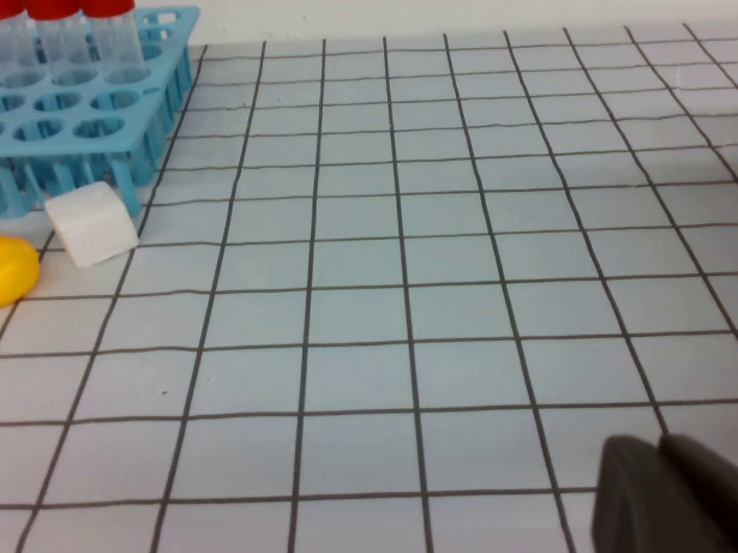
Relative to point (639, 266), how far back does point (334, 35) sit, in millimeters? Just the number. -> 181
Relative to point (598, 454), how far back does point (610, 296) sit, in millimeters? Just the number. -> 58
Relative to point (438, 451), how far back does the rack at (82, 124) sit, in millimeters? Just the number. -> 88
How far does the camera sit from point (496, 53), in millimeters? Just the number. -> 478
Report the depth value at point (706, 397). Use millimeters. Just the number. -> 263
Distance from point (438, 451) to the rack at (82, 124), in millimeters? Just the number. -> 221
